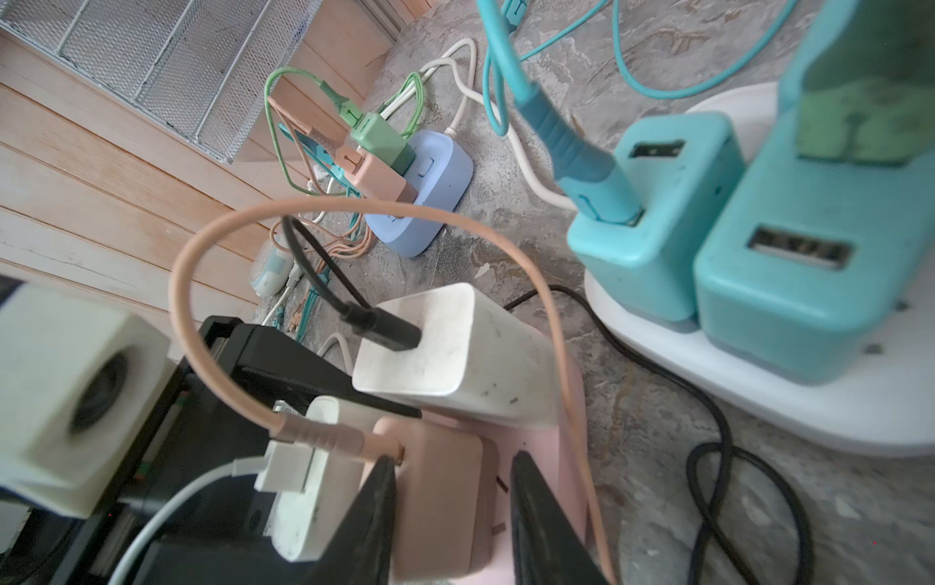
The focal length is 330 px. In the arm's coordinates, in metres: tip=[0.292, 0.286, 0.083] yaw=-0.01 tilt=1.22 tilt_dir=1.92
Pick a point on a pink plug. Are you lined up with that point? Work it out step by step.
Pink plug: pixel (440, 511)
Going straight down, the gripper lands at: (557, 488)
Gap right in the picture ≈ -0.011 m
Gap up in the picture ≈ -0.008 m
Picture right, in the arm's axes = (cos(yaw), sin(yaw)) = (cos(-0.01), sin(-0.01)) = (1.000, -0.010)
Picture up, in the arm's axes = (-sin(yaw), cos(yaw)) = (0.010, 1.000)
Move = gap right × picture right + gap up × picture up = -0.011 × (1.000, -0.010) + (-0.008) × (0.010, 1.000) = (-0.011, -0.008) m
Goal = tip + move = (0.292, 0.286) + (-0.011, -0.008) = (0.281, 0.278) m
Length of the move = √((-0.011)² + (-0.008)²) = 0.014 m
Lined up (within 0.02 m)? 0.014 < 0.02, so yes
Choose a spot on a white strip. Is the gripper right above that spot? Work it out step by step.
White strip: pixel (734, 390)
Going straight down, the gripper lands at: (557, 488)
Gap right in the picture ≈ 0.071 m
Gap up in the picture ≈ 0.016 m
Picture right, in the arm's axes = (cos(yaw), sin(yaw)) = (cos(-0.01), sin(-0.01)) = (1.000, -0.010)
Picture up, in the arm's axes = (-sin(yaw), cos(yaw)) = (0.010, 1.000)
Move = gap right × picture right + gap up × picture up = 0.071 × (1.000, -0.010) + 0.016 × (0.010, 1.000) = (0.071, 0.015) m
Goal = tip + move = (0.292, 0.286) + (0.071, 0.015) = (0.363, 0.301) m
Length of the move = √(0.071² + 0.015²) = 0.073 m
Lined up (within 0.02 m)? 0.073 ≥ 0.02, so no
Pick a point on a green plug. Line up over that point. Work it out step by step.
Green plug: pixel (379, 137)
Going straight down, the gripper lands at: (557, 488)
Gap right in the picture ≈ -0.068 m
Gap up in the picture ≈ 0.230 m
Picture right, in the arm's axes = (cos(yaw), sin(yaw)) = (cos(-0.01), sin(-0.01)) = (1.000, -0.010)
Picture up, in the arm's axes = (-sin(yaw), cos(yaw)) = (0.010, 1.000)
Move = gap right × picture right + gap up × picture up = -0.068 × (1.000, -0.010) + 0.230 × (0.010, 1.000) = (-0.066, 0.231) m
Goal = tip + move = (0.292, 0.286) + (-0.066, 0.231) = (0.226, 0.517) m
Length of the move = √((-0.066)² + 0.231²) = 0.240 m
Lined up before the move (within 0.02 m)? 0.240 ≥ 0.02, so no
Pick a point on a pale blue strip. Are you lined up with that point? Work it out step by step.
Pale blue strip: pixel (435, 197)
Going straight down, the gripper lands at: (557, 488)
Gap right in the picture ≈ -0.048 m
Gap up in the picture ≈ 0.185 m
Picture right, in the arm's axes = (cos(yaw), sin(yaw)) = (cos(-0.01), sin(-0.01)) = (1.000, -0.010)
Picture up, in the arm's axes = (-sin(yaw), cos(yaw)) = (0.010, 1.000)
Move = gap right × picture right + gap up × picture up = -0.048 × (1.000, -0.010) + 0.185 × (0.010, 1.000) = (-0.046, 0.185) m
Goal = tip + move = (0.292, 0.286) + (-0.046, 0.185) = (0.246, 0.471) m
Length of the move = √((-0.046)² + 0.185²) = 0.191 m
Lined up (within 0.02 m)? 0.191 ≥ 0.02, so no
